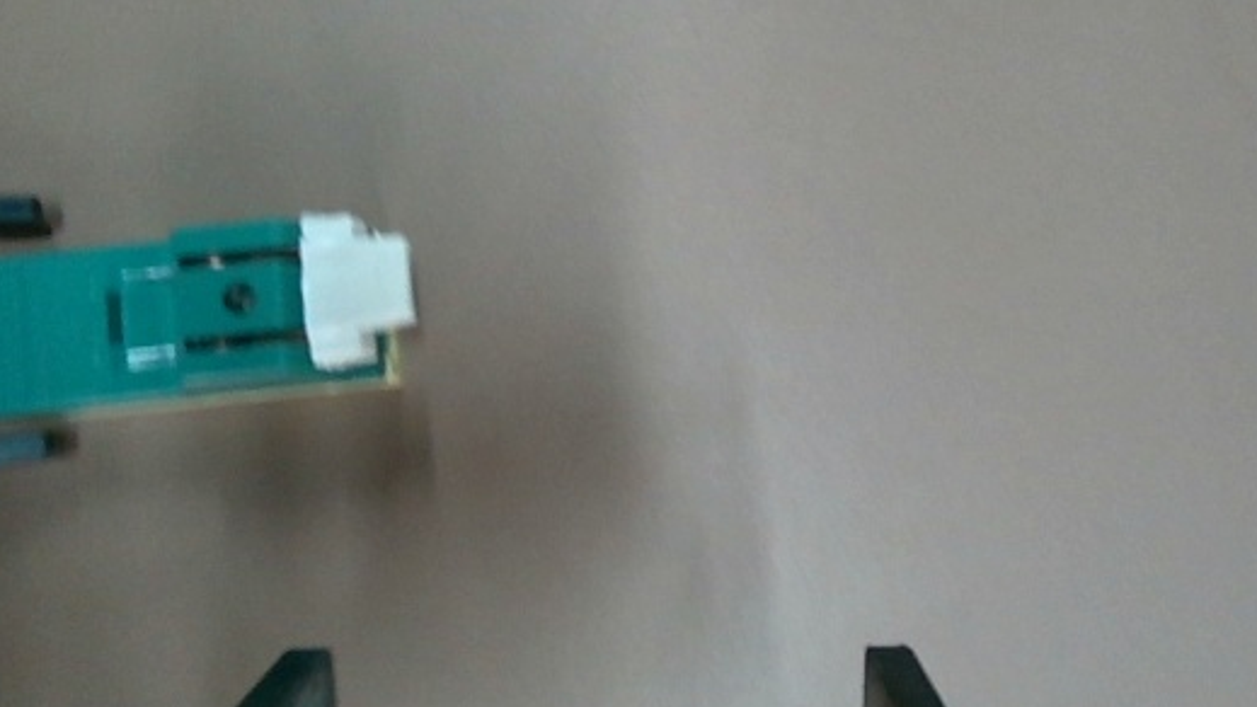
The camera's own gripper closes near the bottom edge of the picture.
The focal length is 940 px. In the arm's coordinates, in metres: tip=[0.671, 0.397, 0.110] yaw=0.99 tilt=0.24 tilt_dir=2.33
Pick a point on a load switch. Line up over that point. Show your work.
Load switch: at (168, 315)
Where the gripper would land: (596, 594)
Error right in the picture: about -0.113 m
Error up in the picture: about 0.080 m
Picture right, in the arm's axes = (cos(yaw), sin(yaw)) = (cos(0.99), sin(0.99)) = (0.549, 0.836)
Picture up, in the arm's axes = (-sin(yaw), cos(yaw)) = (-0.836, 0.549)
Move = error right * picture right + error up * picture up = -0.113 * (0.549, 0.836) + 0.080 * (-0.836, 0.549) = (-0.129, -0.051) m
Target = tip + move = (0.671, 0.397) + (-0.129, -0.051) = (0.542, 0.346) m
Length of the move = sqrt((-0.129)^2 + (-0.051)^2) = 0.139 m
Lined up already (within 0.02 m)? 0.139 >= 0.02, so no
